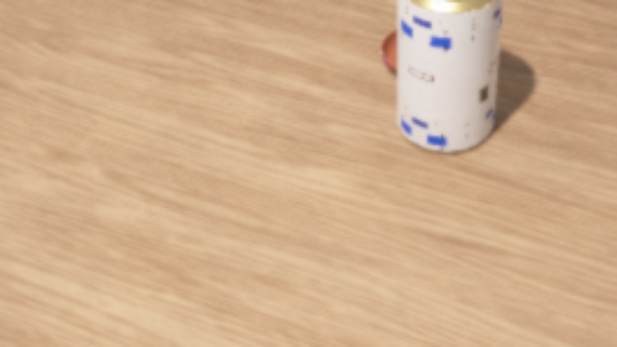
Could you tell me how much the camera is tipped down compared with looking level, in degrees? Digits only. 45
